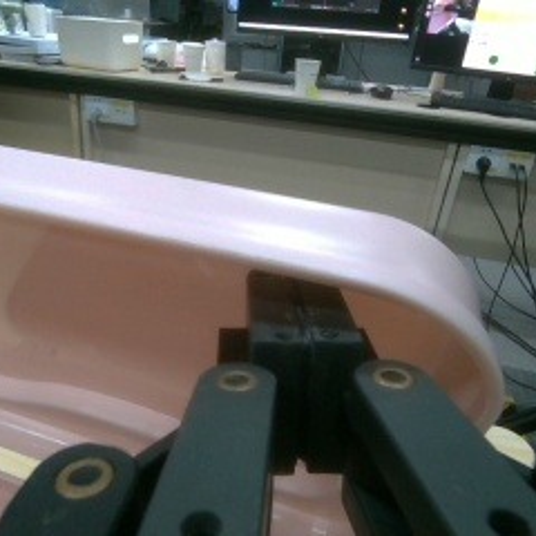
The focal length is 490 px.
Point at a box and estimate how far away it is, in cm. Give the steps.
Location: (101, 41)
Edge pixels: (59, 43), (141, 43)
Size in the image = 141 - 59 = 82 px
Real size: about 26.1 cm
Depth = focal length * real size / size in the image = 490 * 26.1 / 82 = 156.0 cm
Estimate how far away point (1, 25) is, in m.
1.918
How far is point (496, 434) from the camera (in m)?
0.424
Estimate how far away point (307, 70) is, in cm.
148.0
